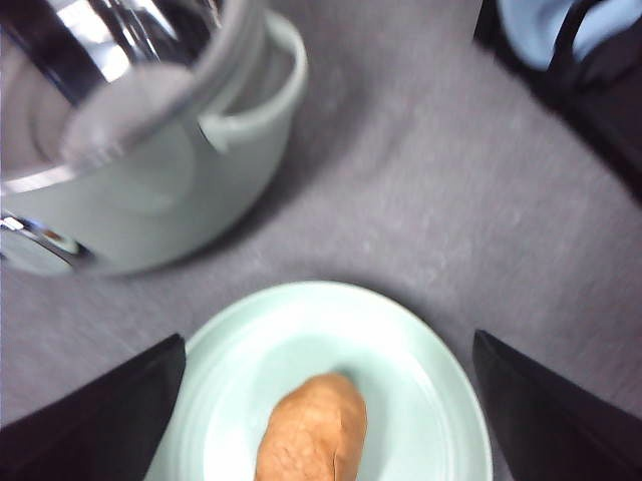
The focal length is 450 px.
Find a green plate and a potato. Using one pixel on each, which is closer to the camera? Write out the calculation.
Green plate: at (291, 333), depth ≈ 29.9 cm
Potato: at (315, 435), depth ≈ 23.1 cm
Compare the depths: 23.1 < 29.9
Answer: potato
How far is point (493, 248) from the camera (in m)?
0.318
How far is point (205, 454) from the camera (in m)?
0.279
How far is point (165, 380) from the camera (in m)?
0.110
